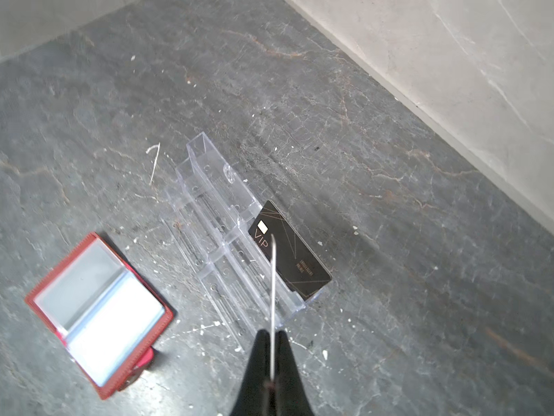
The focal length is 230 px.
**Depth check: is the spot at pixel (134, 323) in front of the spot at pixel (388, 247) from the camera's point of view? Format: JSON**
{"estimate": true}

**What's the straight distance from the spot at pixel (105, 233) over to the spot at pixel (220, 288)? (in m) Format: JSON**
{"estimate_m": 0.179}

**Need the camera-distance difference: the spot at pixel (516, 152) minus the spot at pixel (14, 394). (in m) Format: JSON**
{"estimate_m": 0.083}

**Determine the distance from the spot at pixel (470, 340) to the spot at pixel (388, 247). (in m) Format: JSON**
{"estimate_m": 0.130}

